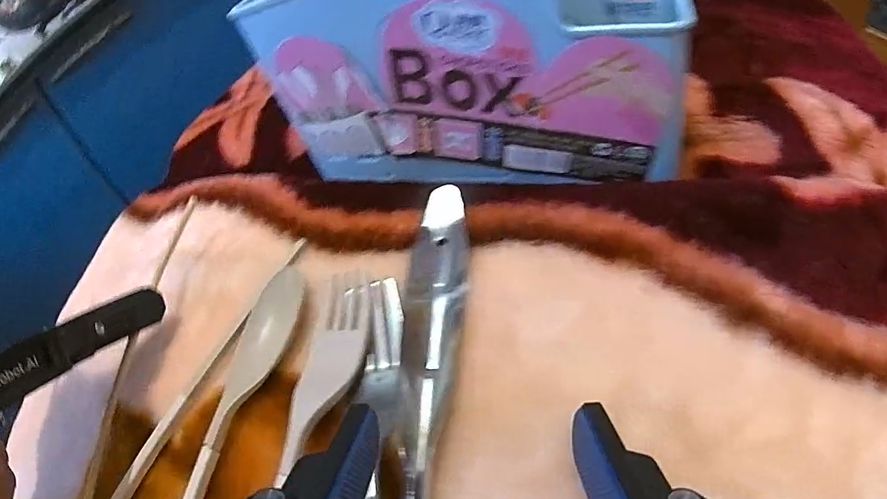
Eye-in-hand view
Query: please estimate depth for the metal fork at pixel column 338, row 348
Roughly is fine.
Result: The camera is 158 millimeters from the metal fork at pixel column 338, row 348.
